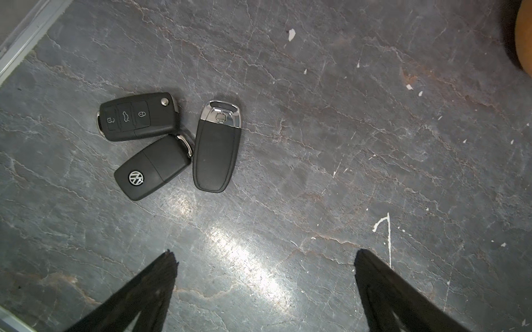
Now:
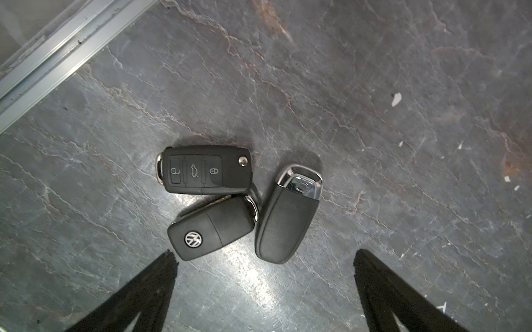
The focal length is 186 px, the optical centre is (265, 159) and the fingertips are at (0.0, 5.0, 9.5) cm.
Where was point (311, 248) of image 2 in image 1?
[250, 178]
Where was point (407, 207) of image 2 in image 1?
[326, 127]
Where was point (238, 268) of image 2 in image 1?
[188, 207]
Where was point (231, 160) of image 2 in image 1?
[155, 102]
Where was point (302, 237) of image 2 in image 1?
[233, 163]
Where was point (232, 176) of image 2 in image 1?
[158, 116]
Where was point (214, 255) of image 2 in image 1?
[164, 199]
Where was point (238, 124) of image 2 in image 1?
[162, 78]
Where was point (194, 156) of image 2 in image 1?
[124, 104]
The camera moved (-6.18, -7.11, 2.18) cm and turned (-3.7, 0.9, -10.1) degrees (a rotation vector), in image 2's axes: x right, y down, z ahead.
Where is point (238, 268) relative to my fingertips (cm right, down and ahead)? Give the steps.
Match in image 1: (188, 207)
Lens distortion: small
With the camera's turn undone = (188, 207) rotated by (3.7, -0.9, 10.1) degrees = (179, 180)
Disparity in y = 180 - 268 = -88 px
Pixels from centre = 180 - 159 = 21 px
Depth = (focal length × move down - pixels from centre × move ahead) / disparity = (186 × (-7.11) - 21 × 2.18) / (-88) = (-1322.46 - 45.78) / (-88) = -1368.24 / (-88) = 15.5 cm
Right of the camera ≈ -2.2 cm
Down from the camera ≈ 8.5 cm
Offset = (right, down, depth) - fingertips = (-2.2, 8.5, 15.5) - (0.0, 5.0, 9.5) = (-2.2, 3.5, 6.0) cm
Between the fingers? no
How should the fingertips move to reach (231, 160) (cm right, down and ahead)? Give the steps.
Match in image 1: (155, 102)
Lens distortion: small
With the camera's turn undone = (155, 102) rotated by (3.7, -0.9, 10.1) degrees = (161, 69)
Disparity in y = 69 - 160 = -91 px
Pixels from centre = 69 - 159 = -90 px
Depth = (focal length × move down - pixels from centre × move ahead) / disparity = (186 × (-7.11) - (-90) × 2.18) / (-91) = (-1322.46 - (-196.2)) / (-91) = -1126.26 / (-91) = 12.4 cm
Right of the camera = (x - centre x) × depth / focal length = (231 - 265) × 12.4 / 186 = -2.3 cm
Down from the camera = (y - centre y) × depth / focal length = (160 - 159) × 12.4 / 186 = 0.1 cm
Offset = (right, down, depth) - fingertips = (-2.3, 0.1, 12.4) - (0.0, 5.0, 9.5) = (-2.3, -4.9, 2.9) cm
Between the fingers? no
